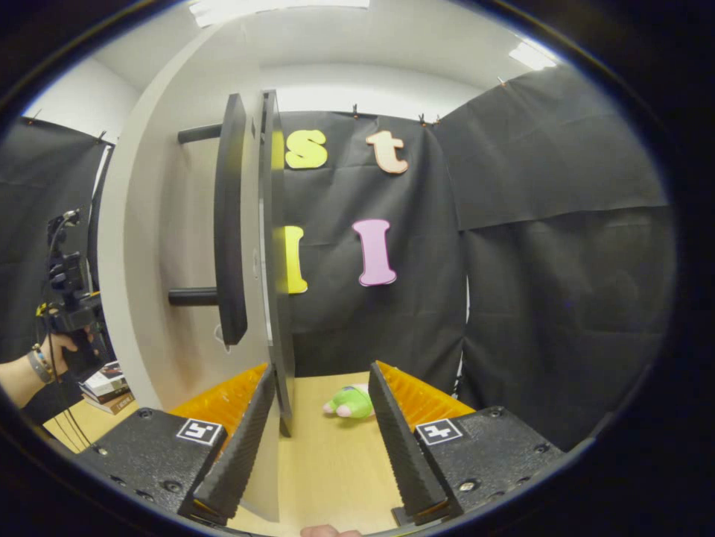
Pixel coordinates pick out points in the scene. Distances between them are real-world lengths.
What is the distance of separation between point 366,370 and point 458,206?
974 mm

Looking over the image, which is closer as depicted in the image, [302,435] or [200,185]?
[200,185]

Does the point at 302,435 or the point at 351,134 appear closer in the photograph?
the point at 302,435

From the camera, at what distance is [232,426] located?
6.6 cm

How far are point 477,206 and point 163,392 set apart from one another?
1.171 meters

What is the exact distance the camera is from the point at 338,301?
38.27 inches

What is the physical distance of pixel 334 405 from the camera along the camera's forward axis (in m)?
0.567

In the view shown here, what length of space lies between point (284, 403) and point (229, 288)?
0.476 meters

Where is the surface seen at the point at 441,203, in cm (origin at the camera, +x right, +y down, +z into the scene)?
(41.8, -35.2, 107.9)

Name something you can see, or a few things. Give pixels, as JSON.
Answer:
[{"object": "long dark bar handle", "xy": [230, 224]}]

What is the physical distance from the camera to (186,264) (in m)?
0.121

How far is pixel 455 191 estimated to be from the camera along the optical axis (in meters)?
1.070

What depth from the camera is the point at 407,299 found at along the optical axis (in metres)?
1.031

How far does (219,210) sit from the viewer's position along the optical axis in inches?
3.73

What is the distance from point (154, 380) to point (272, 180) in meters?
0.464

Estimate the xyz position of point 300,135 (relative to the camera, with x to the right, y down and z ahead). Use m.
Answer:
(-0.250, -0.748, 0.982)

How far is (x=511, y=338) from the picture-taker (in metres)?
0.831

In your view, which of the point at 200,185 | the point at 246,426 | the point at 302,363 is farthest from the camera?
the point at 302,363
